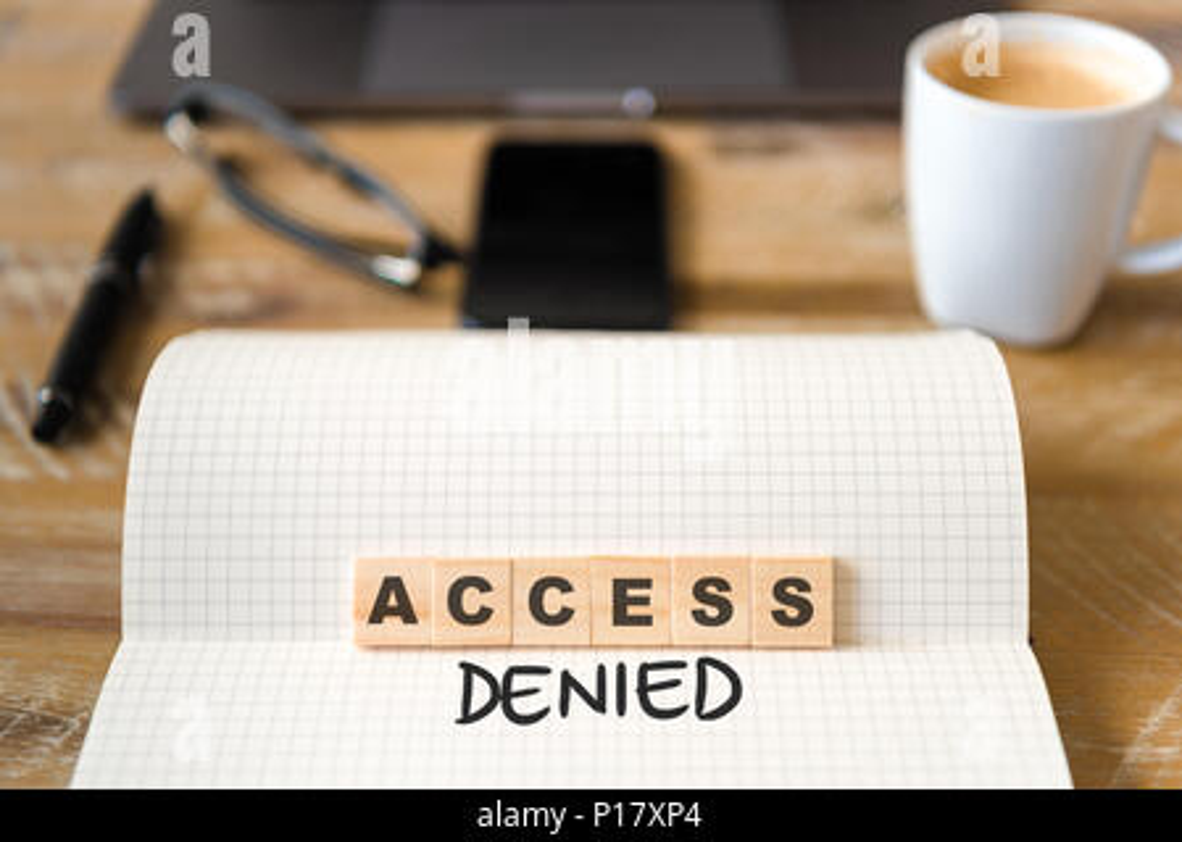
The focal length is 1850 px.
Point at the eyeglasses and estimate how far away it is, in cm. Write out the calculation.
Location: (314, 156)
Edges: (175, 101), (433, 267)
Apparent size = √((433 − 175)² + (267 − 101)²) = 307 px
Actual size ≈ 10.7 cm
Depth = focal length × actual size / apparent size = 1850 × 10.7 / 307 = 64.5 cm
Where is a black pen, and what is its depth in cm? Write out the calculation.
Location: (98, 317)
Edges: (40, 440), (151, 193)
Apparent size = √((151 − 40)² + (440 − 193)²) = 271 px
Actual size ≈ 8.5 cm
Depth = focal length × actual size / apparent size = 1850 × 8.5 / 271 = 58.0 cm
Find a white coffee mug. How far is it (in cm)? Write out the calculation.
Location: (1027, 188)
Edges: (991, 332), (1072, 19)
Apparent size = √((1072 − 991)² + (332 − 19)²) = 323 px
Actual size ≈ 9.6 cm
Depth = focal length × actual size / apparent size = 1850 × 9.6 / 323 = 55.0 cm
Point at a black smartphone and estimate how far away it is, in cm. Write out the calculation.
Location: (572, 238)
Edges: (469, 274), (664, 203)
Apparent size = √((664 − 469)² + (274 − 203)²) = 208 px
Actual size ≈ 6.8 cm
Depth = focal length × actual size / apparent size = 1850 × 6.8 / 208 = 60.5 cm
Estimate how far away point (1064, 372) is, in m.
0.57
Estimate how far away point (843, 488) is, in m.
0.47
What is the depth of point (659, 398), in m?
0.48
